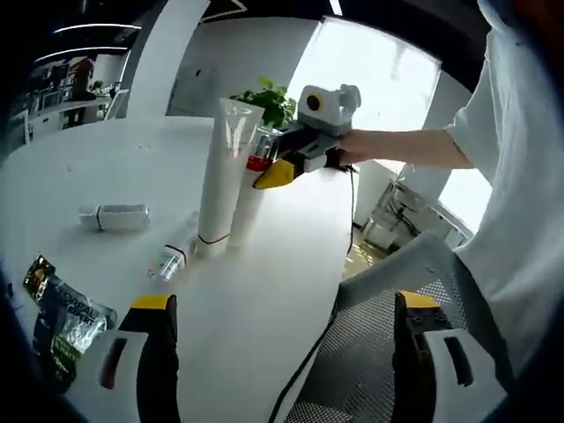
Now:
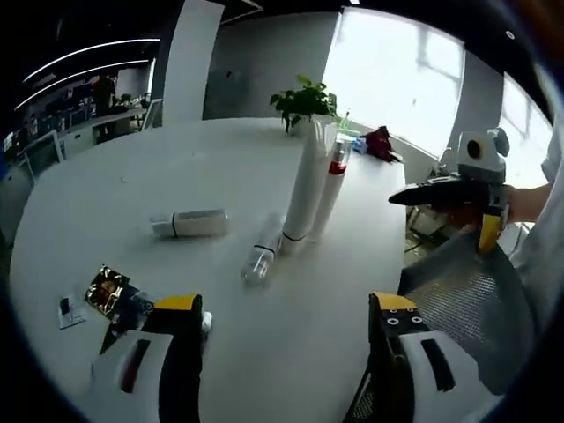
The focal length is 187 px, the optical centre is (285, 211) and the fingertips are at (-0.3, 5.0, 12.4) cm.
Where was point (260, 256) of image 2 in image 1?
[171, 257]
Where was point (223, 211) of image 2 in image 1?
[144, 207]
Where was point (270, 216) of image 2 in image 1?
[190, 215]
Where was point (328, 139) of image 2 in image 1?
[243, 128]
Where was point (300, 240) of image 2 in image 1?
[216, 243]
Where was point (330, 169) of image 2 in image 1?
[247, 164]
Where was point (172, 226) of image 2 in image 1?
[96, 218]
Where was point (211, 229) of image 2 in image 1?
[131, 225]
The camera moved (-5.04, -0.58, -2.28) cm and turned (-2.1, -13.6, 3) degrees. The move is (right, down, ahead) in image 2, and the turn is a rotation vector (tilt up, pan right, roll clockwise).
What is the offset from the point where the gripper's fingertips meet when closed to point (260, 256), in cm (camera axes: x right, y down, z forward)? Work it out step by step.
Same point in image 1: (171, 257)
Lens distortion: too large to triangulate
Depth ≈ 22.0 cm
Right of the camera ≈ -3.1 cm
Down from the camera ≈ 5.4 cm
From the fingertips = (right, down, depth) - fingertips = (-3.1, 5.4, 22.0) - (-0.3, 5.0, 12.4) = (-2.8, 0.4, 9.6) cm
Is that point where the fingertips would close? no
